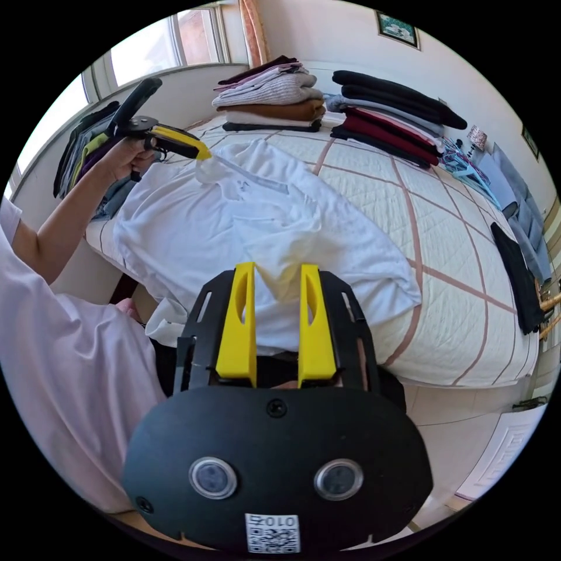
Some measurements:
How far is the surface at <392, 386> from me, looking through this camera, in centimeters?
about 17.8 cm
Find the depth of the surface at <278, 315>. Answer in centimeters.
about 19.0 cm
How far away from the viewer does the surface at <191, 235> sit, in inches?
about 9.0 in
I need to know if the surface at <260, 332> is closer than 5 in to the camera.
nope
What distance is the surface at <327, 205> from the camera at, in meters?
about 0.211 m
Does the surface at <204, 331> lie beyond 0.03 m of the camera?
yep
